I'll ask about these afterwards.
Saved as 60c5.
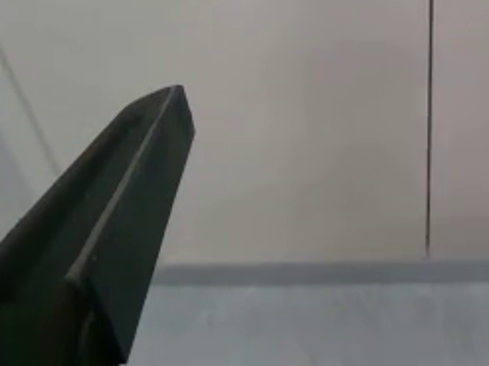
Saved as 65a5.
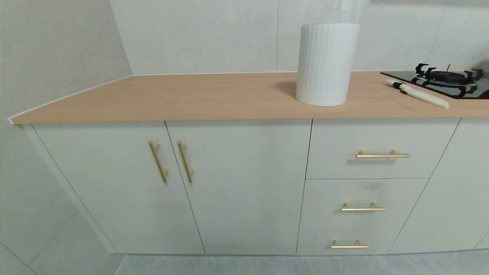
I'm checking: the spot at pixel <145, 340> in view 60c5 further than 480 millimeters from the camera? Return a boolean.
true

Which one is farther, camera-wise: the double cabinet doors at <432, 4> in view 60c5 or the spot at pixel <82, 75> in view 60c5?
That would be the spot at pixel <82, 75> in view 60c5.

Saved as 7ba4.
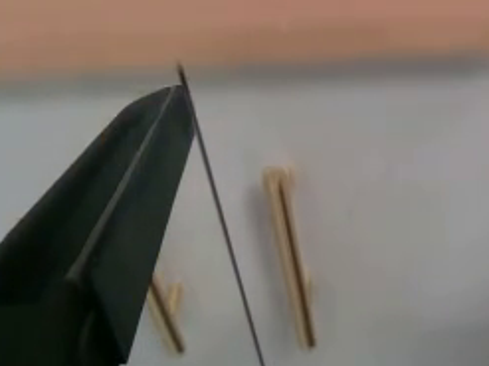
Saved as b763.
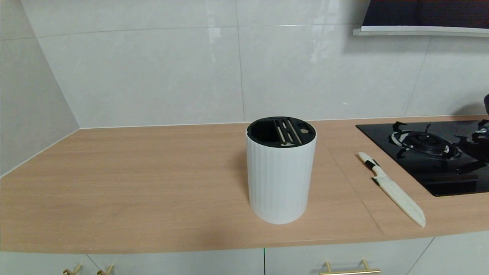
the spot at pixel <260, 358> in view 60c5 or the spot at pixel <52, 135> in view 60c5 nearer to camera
The spot at pixel <52, 135> in view 60c5 sits closer.

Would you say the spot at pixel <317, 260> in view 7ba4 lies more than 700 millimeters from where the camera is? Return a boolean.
false

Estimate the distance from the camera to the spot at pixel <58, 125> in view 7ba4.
Approximately 312 millimeters.

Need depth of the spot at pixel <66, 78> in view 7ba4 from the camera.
Close to 288 millimeters.

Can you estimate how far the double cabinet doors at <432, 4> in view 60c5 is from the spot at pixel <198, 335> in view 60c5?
570 millimeters or so.

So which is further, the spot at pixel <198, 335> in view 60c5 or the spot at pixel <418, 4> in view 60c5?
Farther: the spot at pixel <198, 335> in view 60c5

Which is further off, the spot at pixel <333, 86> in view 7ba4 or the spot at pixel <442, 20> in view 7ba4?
The spot at pixel <333, 86> in view 7ba4.

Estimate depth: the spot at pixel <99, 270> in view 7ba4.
I'd estimate 96 millimeters.

